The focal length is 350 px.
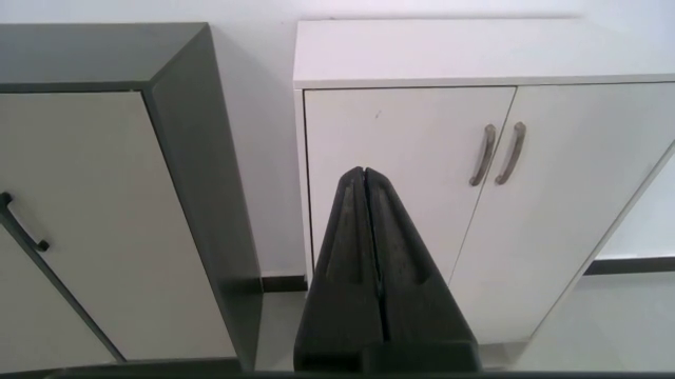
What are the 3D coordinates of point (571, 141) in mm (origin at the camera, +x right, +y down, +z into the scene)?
(350, -77, 511)

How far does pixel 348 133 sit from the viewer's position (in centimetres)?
47.5

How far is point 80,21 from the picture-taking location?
65.9 centimetres

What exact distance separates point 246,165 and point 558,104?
66.9 cm

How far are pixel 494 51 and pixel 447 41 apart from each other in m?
0.076

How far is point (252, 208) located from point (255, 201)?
2.9cm

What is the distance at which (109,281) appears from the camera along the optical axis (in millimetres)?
659

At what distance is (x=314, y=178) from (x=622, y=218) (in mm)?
561

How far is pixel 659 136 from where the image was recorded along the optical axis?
1.685 ft

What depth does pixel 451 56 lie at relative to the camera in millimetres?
495

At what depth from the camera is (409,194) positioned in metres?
0.554

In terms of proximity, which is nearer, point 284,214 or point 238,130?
point 238,130

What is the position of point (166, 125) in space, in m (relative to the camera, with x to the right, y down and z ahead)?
(-0.229, -0.092, 0.472)

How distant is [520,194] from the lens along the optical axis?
573 millimetres

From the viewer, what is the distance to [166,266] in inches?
25.17

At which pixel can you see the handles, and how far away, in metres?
[514,155], 0.509 metres

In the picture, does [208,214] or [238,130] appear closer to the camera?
[208,214]

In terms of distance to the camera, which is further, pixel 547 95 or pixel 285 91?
pixel 285 91
